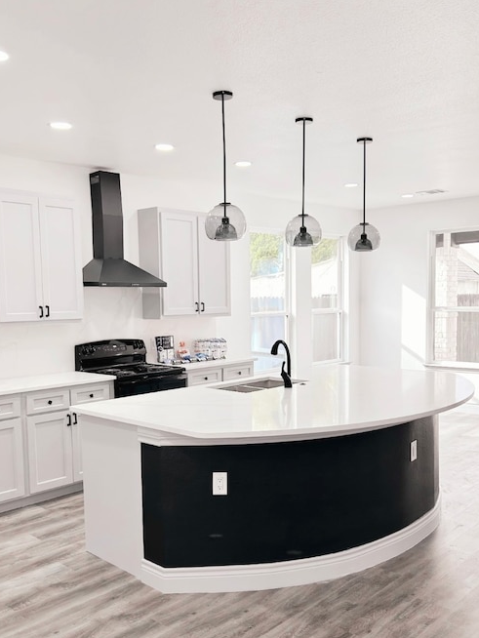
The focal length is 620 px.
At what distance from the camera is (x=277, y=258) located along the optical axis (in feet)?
25.6

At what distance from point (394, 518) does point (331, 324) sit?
17.2 ft

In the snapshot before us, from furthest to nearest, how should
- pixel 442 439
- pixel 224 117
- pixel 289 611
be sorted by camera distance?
pixel 442 439, pixel 224 117, pixel 289 611

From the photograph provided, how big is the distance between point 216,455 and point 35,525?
1859 millimetres

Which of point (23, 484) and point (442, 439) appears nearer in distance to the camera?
point (23, 484)

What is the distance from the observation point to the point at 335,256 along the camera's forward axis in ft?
28.8

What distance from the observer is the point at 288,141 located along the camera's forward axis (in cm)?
479

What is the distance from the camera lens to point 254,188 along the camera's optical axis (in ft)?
22.7

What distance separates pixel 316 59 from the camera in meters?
3.13

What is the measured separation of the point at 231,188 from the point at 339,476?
431cm

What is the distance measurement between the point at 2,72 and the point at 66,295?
7.25 feet

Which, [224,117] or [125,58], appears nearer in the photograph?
[125,58]

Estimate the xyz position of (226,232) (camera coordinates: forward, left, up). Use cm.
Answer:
(384, 8, 53)

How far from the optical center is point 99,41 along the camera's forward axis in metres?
2.85

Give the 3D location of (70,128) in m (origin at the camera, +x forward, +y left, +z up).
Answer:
(4.27, 1.14, 1.29)

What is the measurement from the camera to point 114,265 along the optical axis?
18.1 feet

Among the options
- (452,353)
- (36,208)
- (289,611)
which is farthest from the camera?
(452,353)

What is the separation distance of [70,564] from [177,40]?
113 inches

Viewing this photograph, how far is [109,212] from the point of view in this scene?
18.4ft

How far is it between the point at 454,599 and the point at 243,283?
4628 mm

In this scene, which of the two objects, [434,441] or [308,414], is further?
[434,441]

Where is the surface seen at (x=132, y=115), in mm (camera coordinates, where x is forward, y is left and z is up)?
(4009, 682, 1288)

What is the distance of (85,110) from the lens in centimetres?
388
